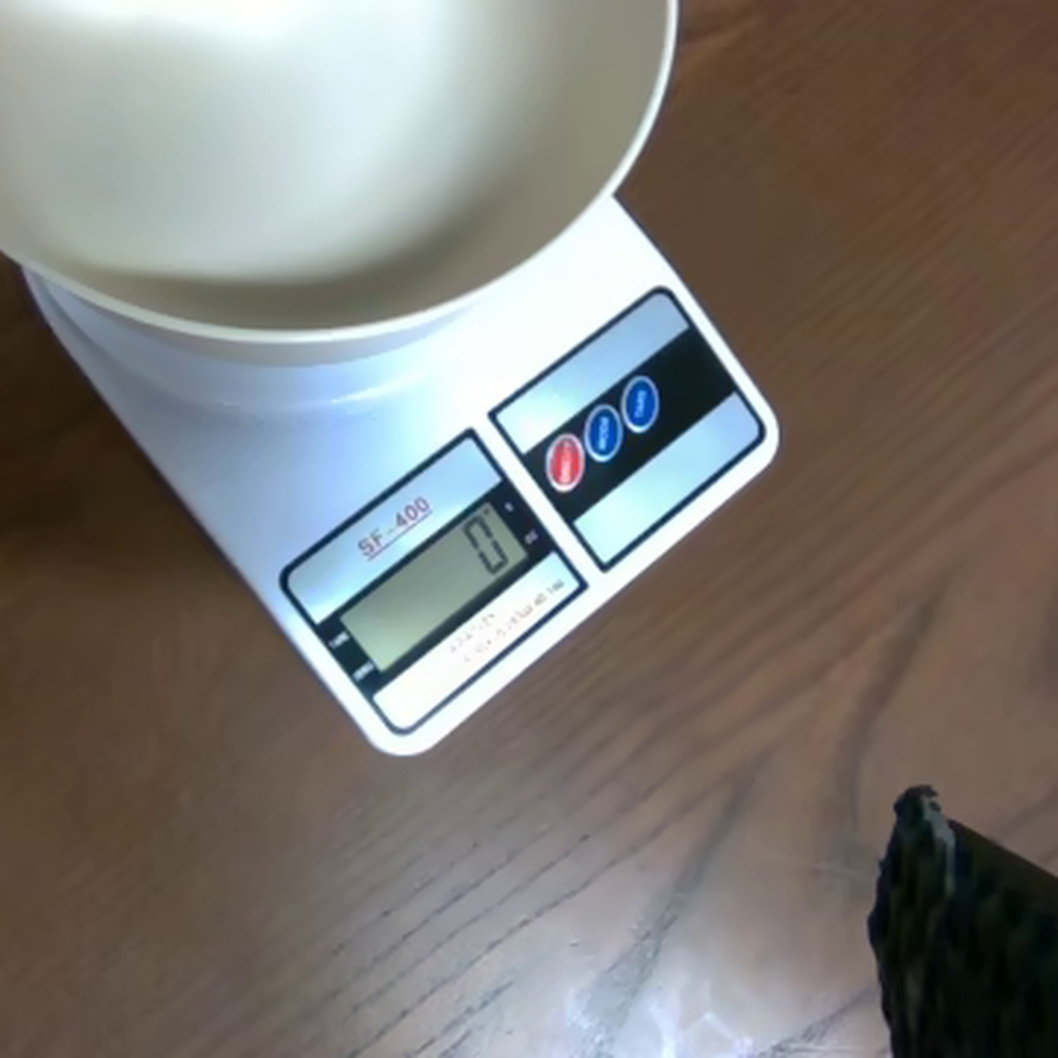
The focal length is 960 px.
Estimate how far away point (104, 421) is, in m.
0.273
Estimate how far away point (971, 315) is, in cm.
31.6
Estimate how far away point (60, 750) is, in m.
0.257
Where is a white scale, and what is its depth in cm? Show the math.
Location: (442, 486)
Endpoints: (210, 531), (621, 213)
Apparent span = √((621 − 210)² + (531 − 213)²) = 520 px
Physical span ≈ 15.0 cm
Distance from the camera = focal length × physical span / apparent span = 960 × 15.0 / 520 = 27.7 cm
